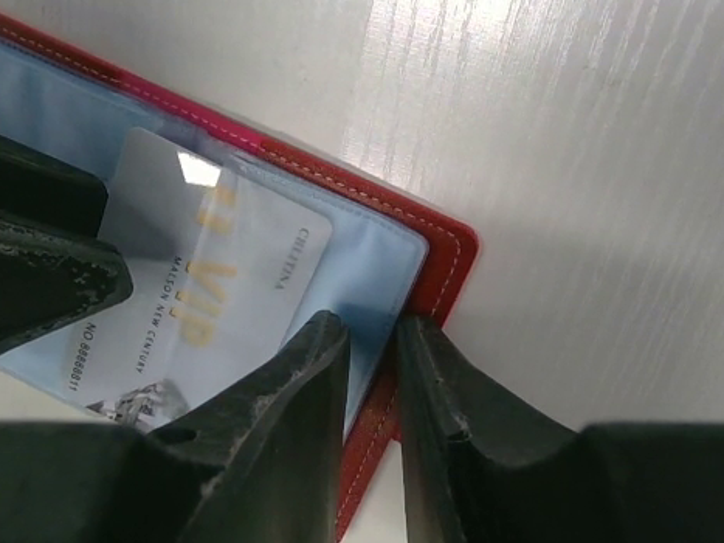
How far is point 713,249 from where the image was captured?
4.97 inches

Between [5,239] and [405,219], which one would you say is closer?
[5,239]

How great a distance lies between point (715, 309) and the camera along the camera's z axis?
0.130 meters

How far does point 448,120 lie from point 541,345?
5.8cm

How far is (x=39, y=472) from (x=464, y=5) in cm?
12.3

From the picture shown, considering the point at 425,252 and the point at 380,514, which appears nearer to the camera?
the point at 425,252

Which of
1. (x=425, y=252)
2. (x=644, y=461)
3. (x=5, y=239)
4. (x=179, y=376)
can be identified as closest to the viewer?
(x=644, y=461)

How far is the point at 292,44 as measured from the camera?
14.0 centimetres

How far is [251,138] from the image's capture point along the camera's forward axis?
5.85 inches

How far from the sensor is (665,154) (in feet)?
0.404

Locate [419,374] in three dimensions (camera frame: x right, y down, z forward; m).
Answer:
(0.010, 0.017, 0.101)

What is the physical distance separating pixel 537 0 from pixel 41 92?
125 mm

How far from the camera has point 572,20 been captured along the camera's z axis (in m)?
0.121

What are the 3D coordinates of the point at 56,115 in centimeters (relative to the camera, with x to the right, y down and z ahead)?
(-8.0, -4.1, 15.8)

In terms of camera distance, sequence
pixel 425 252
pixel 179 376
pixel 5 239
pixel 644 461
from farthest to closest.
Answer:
pixel 179 376
pixel 425 252
pixel 5 239
pixel 644 461

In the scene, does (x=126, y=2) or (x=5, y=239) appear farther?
(x=126, y=2)

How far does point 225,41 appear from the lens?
145 mm

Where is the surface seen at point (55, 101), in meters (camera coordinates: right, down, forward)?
(-0.080, -0.044, 0.156)

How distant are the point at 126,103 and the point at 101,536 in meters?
0.142

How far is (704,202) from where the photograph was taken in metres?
0.124

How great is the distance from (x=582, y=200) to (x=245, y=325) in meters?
0.089

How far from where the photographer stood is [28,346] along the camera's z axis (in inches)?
7.25

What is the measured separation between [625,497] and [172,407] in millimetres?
163
